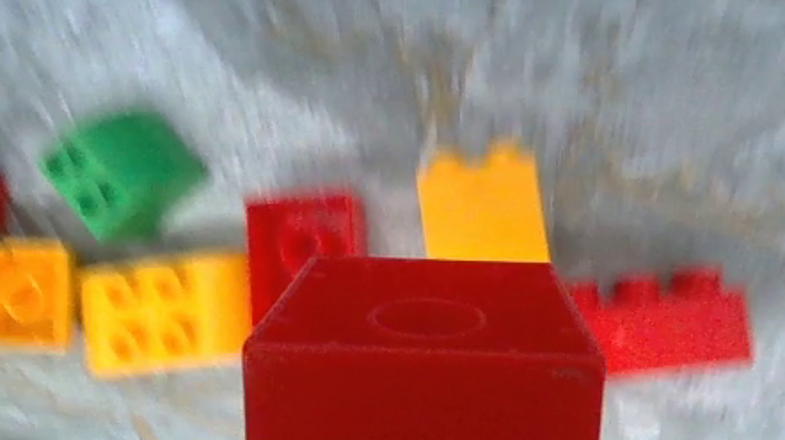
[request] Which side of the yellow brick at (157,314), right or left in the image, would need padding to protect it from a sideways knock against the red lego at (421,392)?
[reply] Right.
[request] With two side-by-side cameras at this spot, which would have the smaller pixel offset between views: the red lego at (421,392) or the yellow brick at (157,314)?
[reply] The yellow brick.
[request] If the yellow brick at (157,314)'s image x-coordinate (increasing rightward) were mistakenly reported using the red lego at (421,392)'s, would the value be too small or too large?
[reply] Too large.
